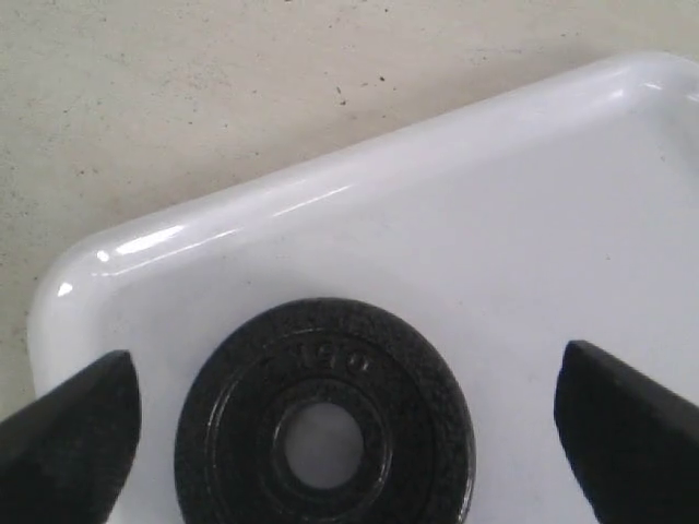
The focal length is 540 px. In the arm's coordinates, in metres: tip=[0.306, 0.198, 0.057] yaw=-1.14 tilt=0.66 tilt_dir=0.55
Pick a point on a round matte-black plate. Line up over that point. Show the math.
Round matte-black plate: at (345, 354)
Spot straight below the gripper: (361, 394)
Offset right in the picture ~ -0.005 m
Offset up in the picture ~ 0.011 m
Picture right, in the arm's axes = (cos(yaw), sin(yaw)) = (cos(-1.14), sin(-1.14)) = (0.418, -0.909)
Picture up, in the arm's axes = (-sin(yaw), cos(yaw)) = (0.909, 0.418)
Move = offset right * picture right + offset up * picture up = -0.005 * (0.418, -0.909) + 0.011 * (0.909, 0.418) = (0.008, 0.009) m
Goal = tip + move = (0.306, 0.198) + (0.008, 0.009) = (0.314, 0.207) m
Length of the move = sqrt(0.008**2 + 0.009**2) = 0.012 m
Already lined up (within 0.02 m)? 0.012 < 0.02, so yes
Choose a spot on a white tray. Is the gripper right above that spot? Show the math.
White tray: at (522, 223)
Spot straight below the gripper: (361, 394)
Offset right in the picture ~ 0.058 m
Offset up in the picture ~ 0.061 m
Picture right, in the arm's axes = (cos(yaw), sin(yaw)) = (cos(-1.14), sin(-1.14)) = (0.418, -0.909)
Picture up, in the arm's axes = (-sin(yaw), cos(yaw)) = (0.909, 0.418)
Move = offset right * picture right + offset up * picture up = 0.058 * (0.418, -0.909) + 0.061 * (0.909, 0.418) = (0.080, -0.027) m
Goal = tip + move = (0.306, 0.198) + (0.080, -0.027) = (0.386, 0.171) m
Length of the move = sqrt(0.080**2 + (-0.027)**2) = 0.084 m
Lined up (within 0.02 m)? 0.084 >= 0.02, so no
